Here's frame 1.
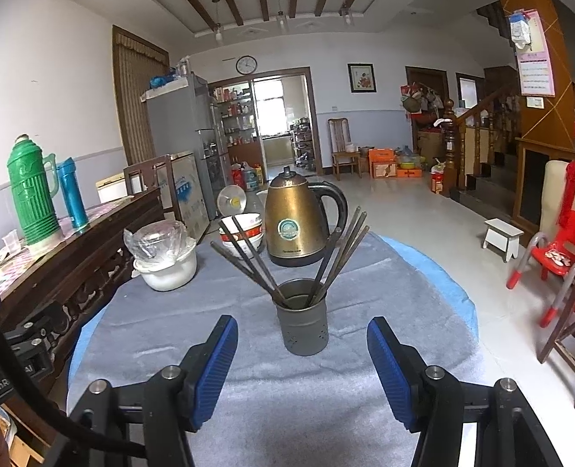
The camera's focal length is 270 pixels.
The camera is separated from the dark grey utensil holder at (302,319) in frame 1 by 356mm.
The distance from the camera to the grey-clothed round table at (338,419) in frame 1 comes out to 272mm.
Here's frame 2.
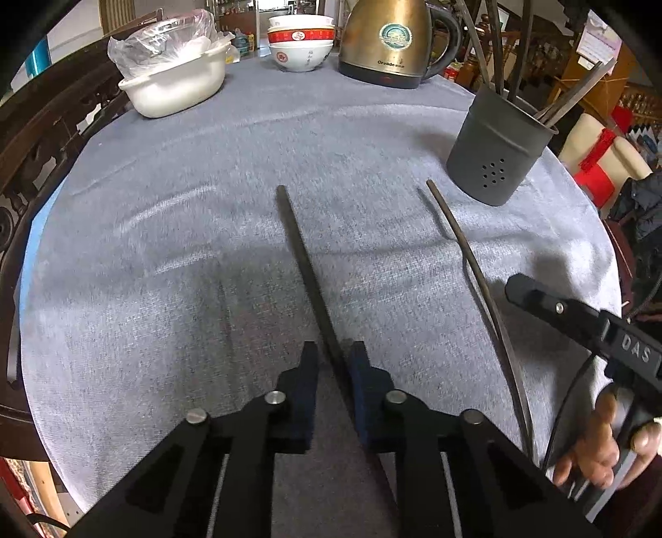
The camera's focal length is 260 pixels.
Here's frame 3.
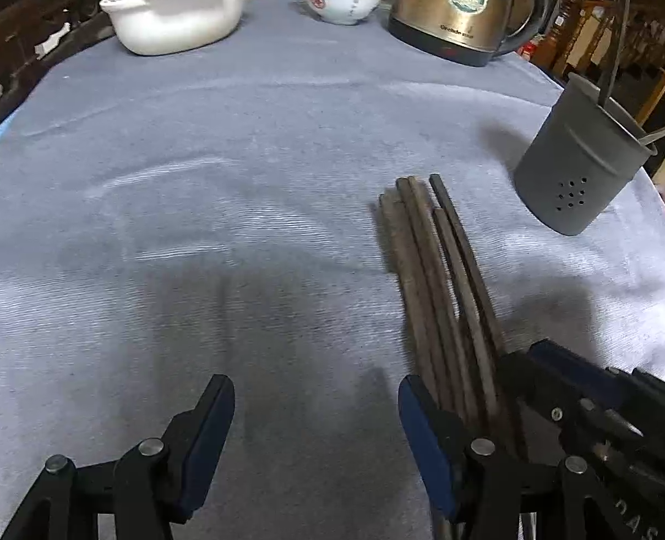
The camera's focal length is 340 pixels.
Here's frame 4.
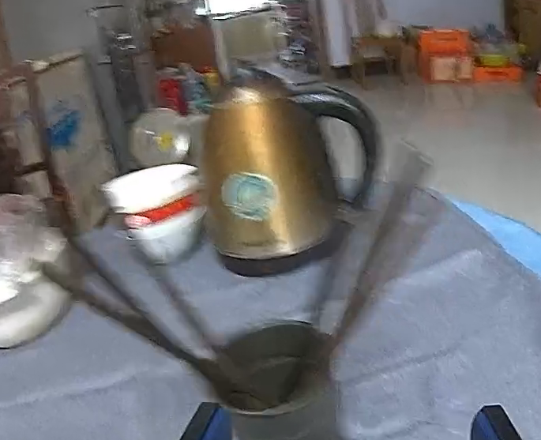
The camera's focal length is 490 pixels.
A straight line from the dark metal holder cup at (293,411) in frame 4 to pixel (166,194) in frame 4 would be 380mm long.
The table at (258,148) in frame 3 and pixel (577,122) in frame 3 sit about 211mm from each other.
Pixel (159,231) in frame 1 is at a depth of 602mm.
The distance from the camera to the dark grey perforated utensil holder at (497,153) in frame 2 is 151mm.
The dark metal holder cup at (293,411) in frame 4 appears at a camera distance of 251mm.
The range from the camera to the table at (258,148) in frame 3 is 210mm.
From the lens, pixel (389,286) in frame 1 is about 515mm away.
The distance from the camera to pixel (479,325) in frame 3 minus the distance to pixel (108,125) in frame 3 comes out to -64mm.
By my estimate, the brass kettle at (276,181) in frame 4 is 513mm from the camera.
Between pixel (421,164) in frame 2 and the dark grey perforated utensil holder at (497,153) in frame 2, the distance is 77mm.
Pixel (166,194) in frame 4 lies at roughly 579mm from the camera.
